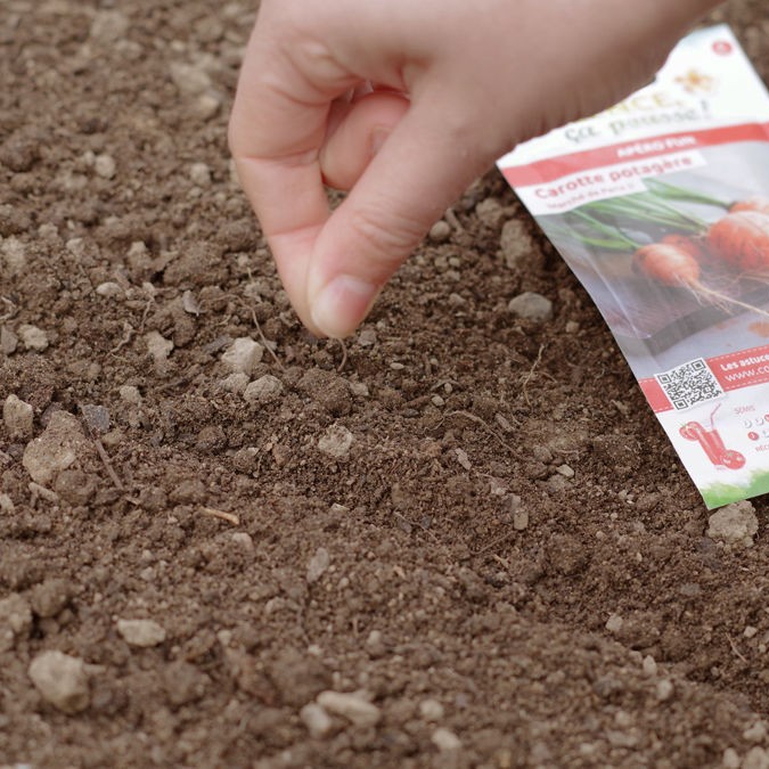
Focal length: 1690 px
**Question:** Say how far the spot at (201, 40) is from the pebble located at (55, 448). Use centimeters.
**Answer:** 19.3 cm

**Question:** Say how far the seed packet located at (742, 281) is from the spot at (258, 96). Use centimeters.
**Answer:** 17.0 cm

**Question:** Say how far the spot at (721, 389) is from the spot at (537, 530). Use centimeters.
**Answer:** 7.4 cm

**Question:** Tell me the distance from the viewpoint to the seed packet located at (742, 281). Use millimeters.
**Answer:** 518 mm

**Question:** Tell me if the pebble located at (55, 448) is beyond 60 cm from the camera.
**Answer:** No

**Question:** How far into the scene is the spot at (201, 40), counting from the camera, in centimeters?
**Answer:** 58.7 cm

